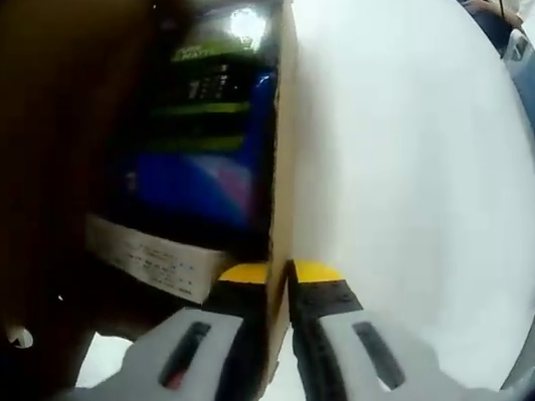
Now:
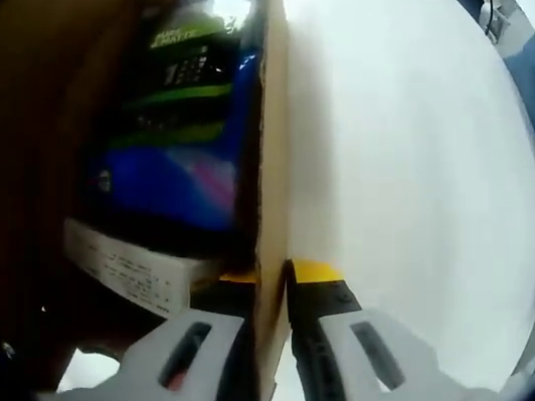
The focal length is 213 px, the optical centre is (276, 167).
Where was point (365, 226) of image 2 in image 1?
[375, 240]
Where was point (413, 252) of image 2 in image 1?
[415, 266]
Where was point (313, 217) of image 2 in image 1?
[330, 230]
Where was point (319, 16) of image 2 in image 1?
[344, 37]
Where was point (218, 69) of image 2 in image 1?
moved
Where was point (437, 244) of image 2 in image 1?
[436, 260]
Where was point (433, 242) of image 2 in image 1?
[433, 258]
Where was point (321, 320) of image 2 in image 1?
on the gripper
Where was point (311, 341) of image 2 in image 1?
on the gripper
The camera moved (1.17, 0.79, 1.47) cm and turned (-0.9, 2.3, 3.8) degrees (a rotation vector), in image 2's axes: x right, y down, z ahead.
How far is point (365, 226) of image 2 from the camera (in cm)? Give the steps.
Match in image 1: (375, 240)
Lens distortion: too large to triangulate
Depth ≈ 11.5 cm
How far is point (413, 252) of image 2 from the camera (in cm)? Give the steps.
Match in image 1: (415, 266)
Lens distortion: too large to triangulate
Depth ≈ 10.4 cm
